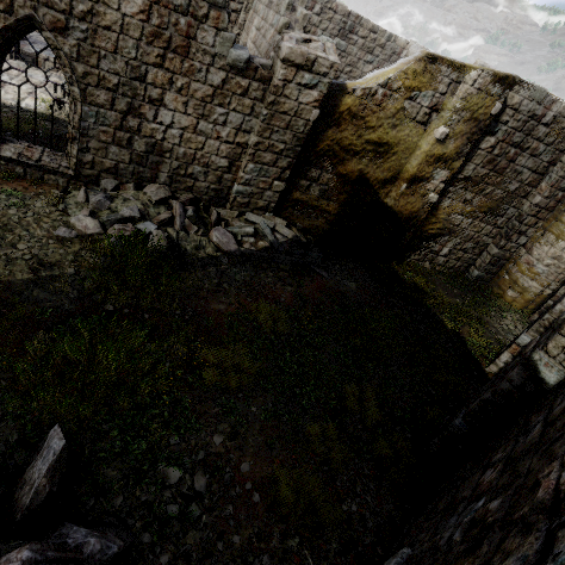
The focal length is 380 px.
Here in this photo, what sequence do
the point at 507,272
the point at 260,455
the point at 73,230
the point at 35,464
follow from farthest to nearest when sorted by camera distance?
the point at 507,272
the point at 73,230
the point at 260,455
the point at 35,464

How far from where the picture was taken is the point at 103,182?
948 centimetres

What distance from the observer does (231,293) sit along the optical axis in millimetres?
8660

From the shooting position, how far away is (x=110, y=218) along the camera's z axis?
8.32m

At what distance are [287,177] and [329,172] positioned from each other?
1292 mm

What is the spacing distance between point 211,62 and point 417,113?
18.2 ft

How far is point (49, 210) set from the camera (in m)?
8.50

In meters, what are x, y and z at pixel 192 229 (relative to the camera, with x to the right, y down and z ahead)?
(-2.32, -1.39, 9.58)

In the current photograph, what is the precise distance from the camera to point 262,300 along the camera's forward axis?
350 inches

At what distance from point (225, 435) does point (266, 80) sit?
7665 mm

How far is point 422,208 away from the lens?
470 inches

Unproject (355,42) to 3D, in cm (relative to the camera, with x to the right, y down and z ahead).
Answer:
(343, -1137, 1719)

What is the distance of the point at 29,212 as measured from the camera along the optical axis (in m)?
8.16

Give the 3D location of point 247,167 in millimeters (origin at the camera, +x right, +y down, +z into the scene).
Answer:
(-956, -3102, 9895)

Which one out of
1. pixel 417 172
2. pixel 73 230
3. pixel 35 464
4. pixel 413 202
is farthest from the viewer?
pixel 413 202

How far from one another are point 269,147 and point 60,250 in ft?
18.1

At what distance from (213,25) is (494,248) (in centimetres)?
1172

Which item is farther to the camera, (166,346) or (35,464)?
(166,346)

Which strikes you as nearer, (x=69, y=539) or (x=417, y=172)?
(x=69, y=539)

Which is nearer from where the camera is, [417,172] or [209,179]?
[209,179]

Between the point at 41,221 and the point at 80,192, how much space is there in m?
1.29

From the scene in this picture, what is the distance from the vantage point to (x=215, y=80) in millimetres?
8509

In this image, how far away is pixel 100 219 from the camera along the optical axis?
28.5 feet
